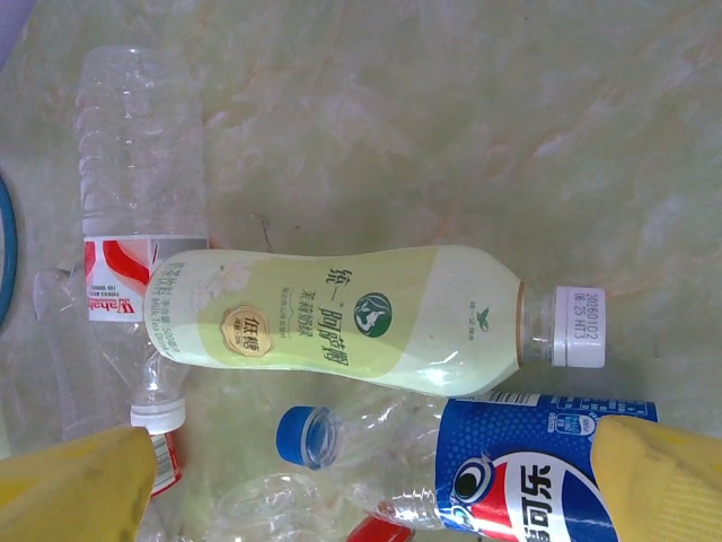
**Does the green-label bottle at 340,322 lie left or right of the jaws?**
left

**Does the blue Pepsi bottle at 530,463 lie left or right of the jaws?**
right

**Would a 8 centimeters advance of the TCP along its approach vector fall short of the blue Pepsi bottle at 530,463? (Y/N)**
N

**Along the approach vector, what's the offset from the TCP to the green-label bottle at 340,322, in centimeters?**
8.6 centimeters

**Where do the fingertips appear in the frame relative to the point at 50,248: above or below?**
below

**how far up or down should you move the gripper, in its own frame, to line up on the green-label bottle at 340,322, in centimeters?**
down 2.2 centimeters

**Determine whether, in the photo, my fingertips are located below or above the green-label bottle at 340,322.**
below

